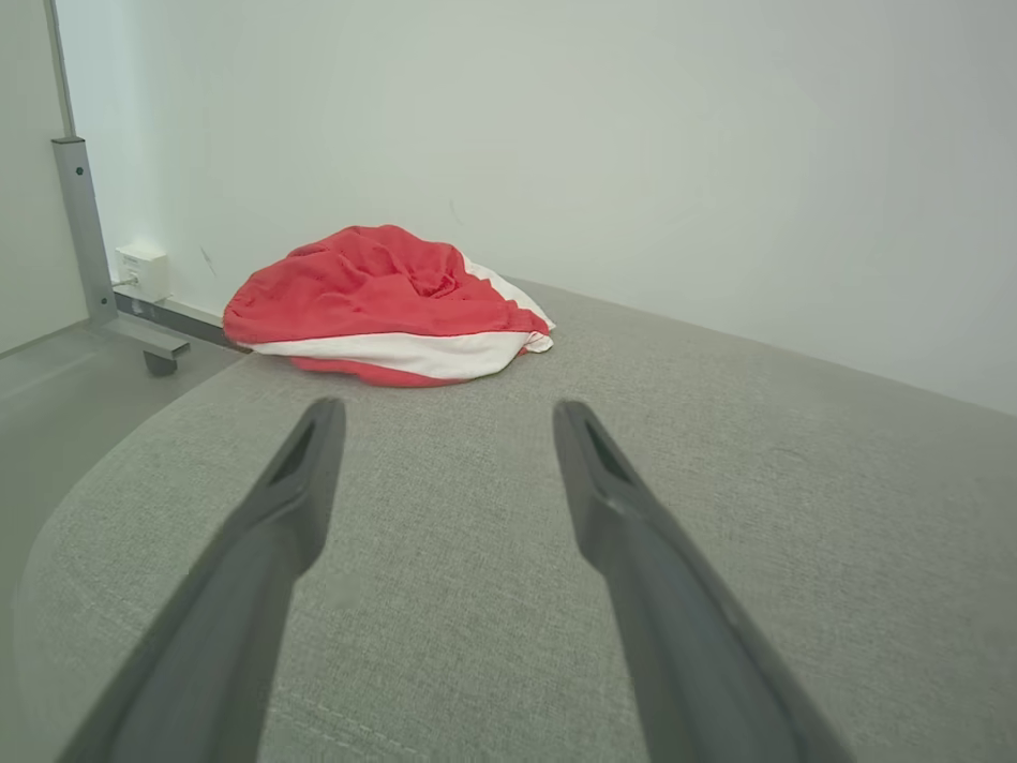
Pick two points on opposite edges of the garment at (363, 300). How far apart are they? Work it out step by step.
Actual size: about 24.6 cm
Opposite edges: (250, 276), (552, 341)
Size in pixels = sqrt((552 - 250)^2 + (341 - 276)^2) = 309 px
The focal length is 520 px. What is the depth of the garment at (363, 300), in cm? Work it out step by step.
Depth = focal length * actual size / size in pixels = 520 * 24.6 / 309 = 41.4 cm
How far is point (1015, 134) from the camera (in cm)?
51.7
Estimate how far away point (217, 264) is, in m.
0.955
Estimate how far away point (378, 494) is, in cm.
27.4
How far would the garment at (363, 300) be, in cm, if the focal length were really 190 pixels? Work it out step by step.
Depth = focal length * actual size / size in pixels = 190 * 24.6 / 309 = 15.1 cm
